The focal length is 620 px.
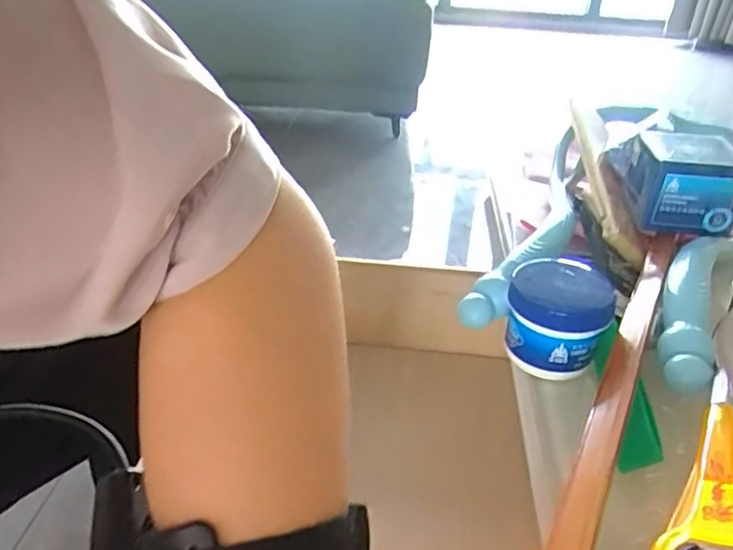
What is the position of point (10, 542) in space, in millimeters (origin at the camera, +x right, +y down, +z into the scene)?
(-393, 295, 685)

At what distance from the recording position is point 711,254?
0.363 metres

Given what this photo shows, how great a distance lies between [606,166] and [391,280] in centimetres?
24.9

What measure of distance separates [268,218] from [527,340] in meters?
0.156

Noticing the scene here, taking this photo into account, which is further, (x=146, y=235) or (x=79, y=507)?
(x=79, y=507)

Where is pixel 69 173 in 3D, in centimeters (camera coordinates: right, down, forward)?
(-8.2, -2.8, 17.1)

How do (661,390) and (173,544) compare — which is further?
(661,390)

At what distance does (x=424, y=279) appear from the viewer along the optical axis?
61.0cm

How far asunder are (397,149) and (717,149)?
169.4 centimetres

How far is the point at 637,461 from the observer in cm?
25.6

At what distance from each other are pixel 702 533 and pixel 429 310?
16.98 inches

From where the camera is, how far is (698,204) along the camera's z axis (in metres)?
0.372

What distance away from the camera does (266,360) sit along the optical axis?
0.219 metres

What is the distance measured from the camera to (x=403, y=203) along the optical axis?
155.8 centimetres

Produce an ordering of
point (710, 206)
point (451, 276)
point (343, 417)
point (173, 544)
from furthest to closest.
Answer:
1. point (451, 276)
2. point (710, 206)
3. point (343, 417)
4. point (173, 544)

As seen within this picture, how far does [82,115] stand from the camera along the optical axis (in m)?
0.174

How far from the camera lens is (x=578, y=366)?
12.36 inches

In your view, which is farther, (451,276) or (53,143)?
(451,276)

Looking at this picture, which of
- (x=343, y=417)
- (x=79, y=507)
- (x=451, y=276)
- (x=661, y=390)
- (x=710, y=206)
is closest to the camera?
(x=343, y=417)

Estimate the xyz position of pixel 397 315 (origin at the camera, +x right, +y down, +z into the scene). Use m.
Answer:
(0.032, 0.042, 0.646)

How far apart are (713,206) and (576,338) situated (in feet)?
0.479

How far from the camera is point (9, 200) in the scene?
169mm

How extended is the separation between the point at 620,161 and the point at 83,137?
0.358m
